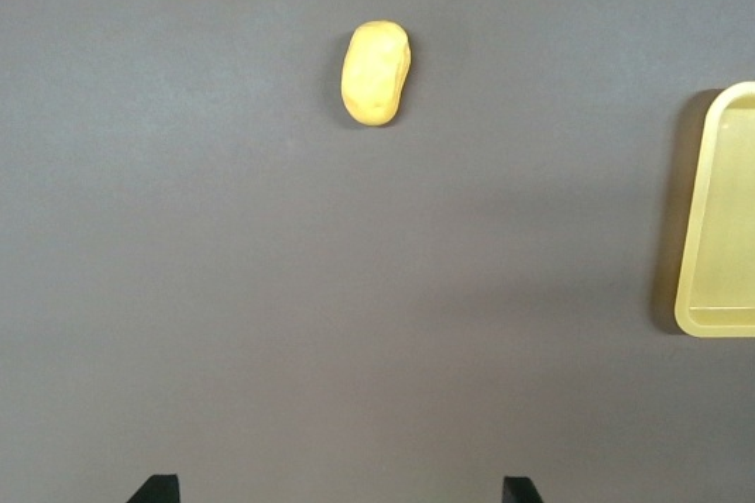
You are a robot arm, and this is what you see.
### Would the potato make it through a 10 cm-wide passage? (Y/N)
Y

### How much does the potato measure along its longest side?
9.1 cm

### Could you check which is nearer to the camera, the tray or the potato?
the potato

